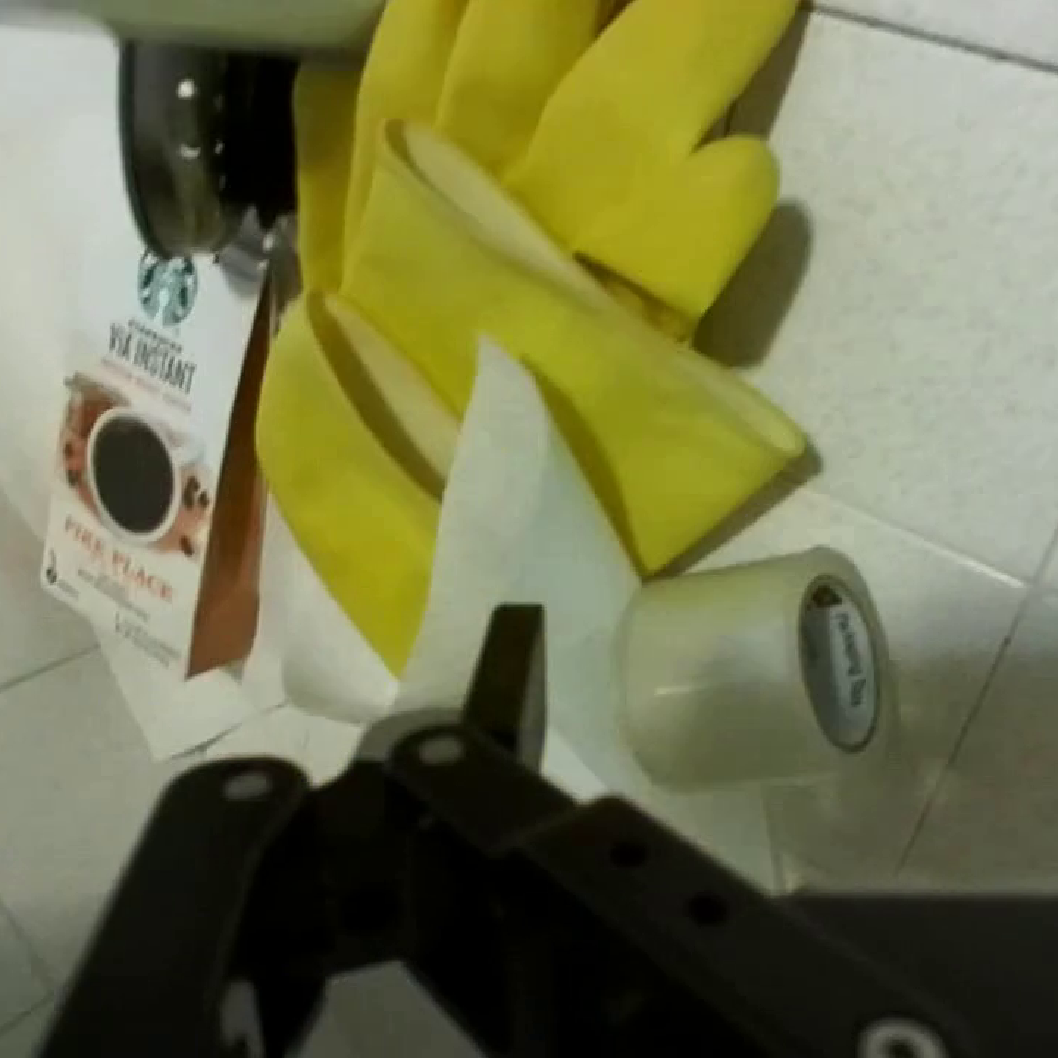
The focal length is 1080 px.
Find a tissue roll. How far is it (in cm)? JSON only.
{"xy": [713, 684], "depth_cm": 24.7}
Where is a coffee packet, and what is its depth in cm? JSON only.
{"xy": [132, 501], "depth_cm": 39.1}
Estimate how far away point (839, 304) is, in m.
0.262
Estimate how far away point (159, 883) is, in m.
0.094
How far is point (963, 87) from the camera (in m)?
0.233
